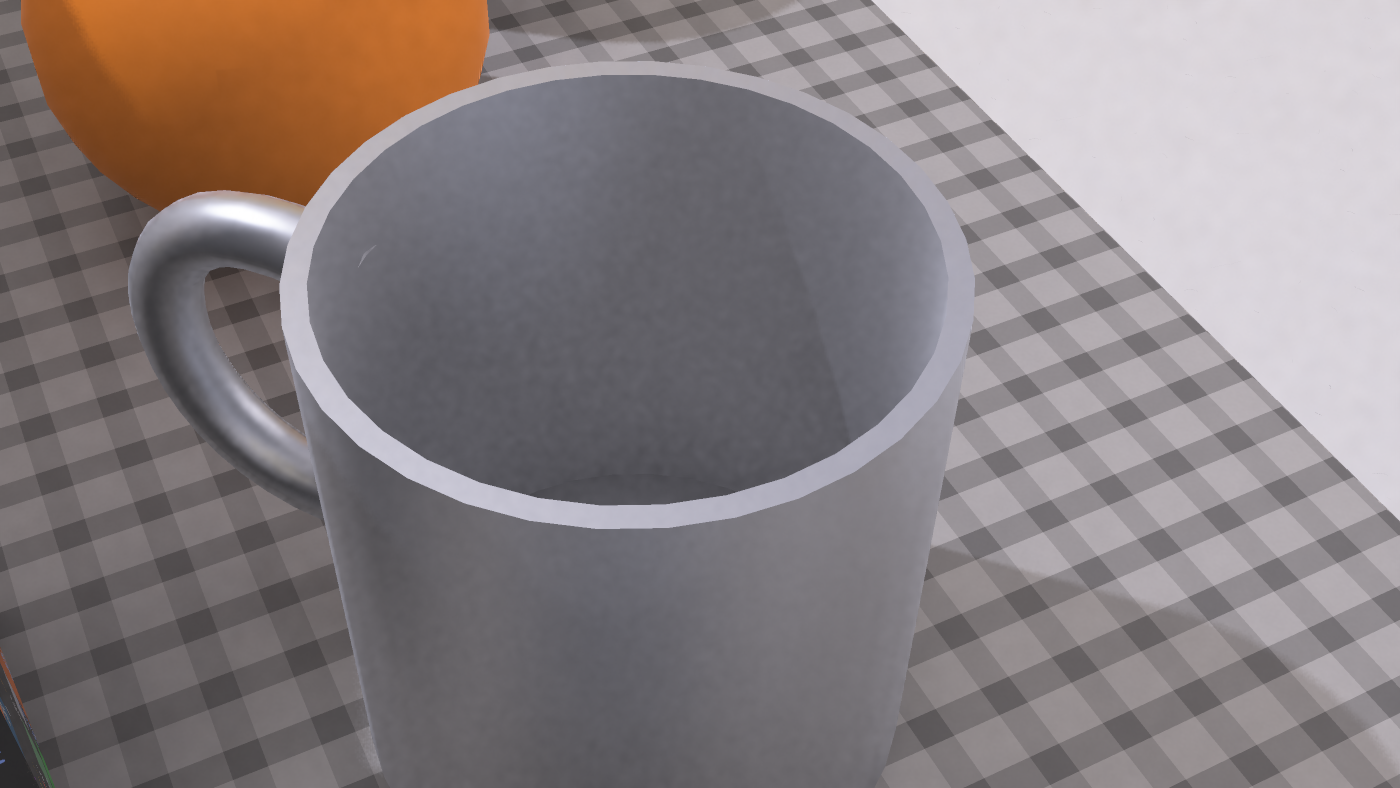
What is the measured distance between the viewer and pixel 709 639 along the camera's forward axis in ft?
0.588

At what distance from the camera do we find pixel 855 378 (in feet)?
0.763

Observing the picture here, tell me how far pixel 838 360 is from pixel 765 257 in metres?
0.018

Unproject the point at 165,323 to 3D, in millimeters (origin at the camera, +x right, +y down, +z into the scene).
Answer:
(-73, -10, 229)

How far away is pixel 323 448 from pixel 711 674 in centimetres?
4.9

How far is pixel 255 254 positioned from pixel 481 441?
55 mm

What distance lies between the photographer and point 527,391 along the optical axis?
25.2 cm

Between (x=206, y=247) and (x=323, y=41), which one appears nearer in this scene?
(x=206, y=247)

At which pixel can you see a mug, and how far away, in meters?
(602, 371), 0.254 meters

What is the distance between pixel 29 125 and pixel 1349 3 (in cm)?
145.3

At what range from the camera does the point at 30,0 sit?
0.911ft

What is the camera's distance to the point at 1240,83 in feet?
4.803

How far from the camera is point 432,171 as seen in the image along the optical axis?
0.214 m

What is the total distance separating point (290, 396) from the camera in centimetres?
28.8

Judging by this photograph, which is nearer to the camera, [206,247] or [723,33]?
[206,247]

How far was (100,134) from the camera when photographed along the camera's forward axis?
0.280 metres

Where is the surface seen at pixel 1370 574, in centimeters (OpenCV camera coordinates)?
(10.6, 2.8, 26.6)

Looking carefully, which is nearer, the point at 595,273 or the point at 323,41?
the point at 595,273
